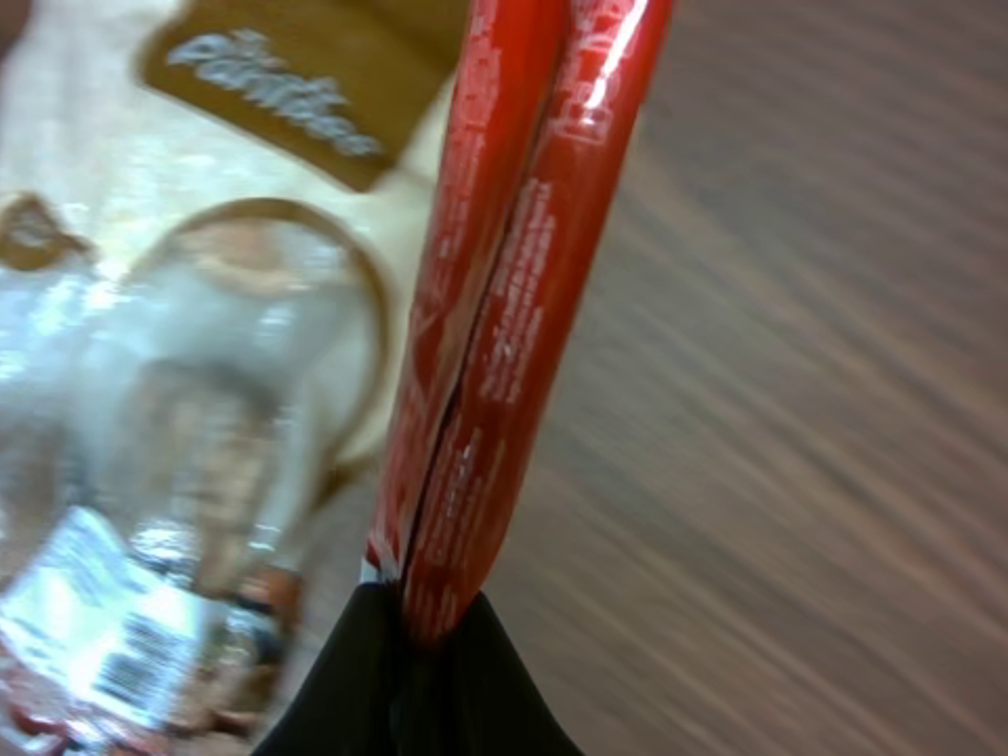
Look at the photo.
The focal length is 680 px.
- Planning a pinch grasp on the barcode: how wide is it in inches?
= 0.6
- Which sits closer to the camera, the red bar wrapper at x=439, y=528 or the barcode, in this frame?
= red bar wrapper
